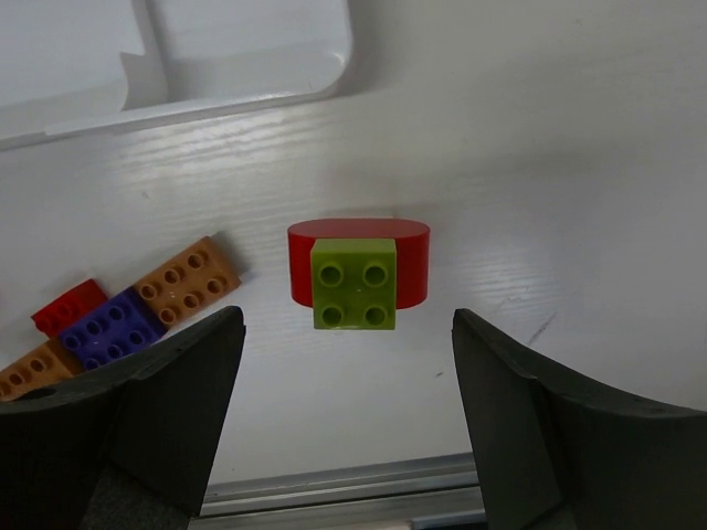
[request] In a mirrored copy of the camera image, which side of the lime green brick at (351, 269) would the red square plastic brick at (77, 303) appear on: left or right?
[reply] right
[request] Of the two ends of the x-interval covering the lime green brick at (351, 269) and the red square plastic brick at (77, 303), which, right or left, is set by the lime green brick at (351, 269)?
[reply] right
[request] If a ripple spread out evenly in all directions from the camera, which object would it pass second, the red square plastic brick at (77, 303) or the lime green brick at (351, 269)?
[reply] the red square plastic brick
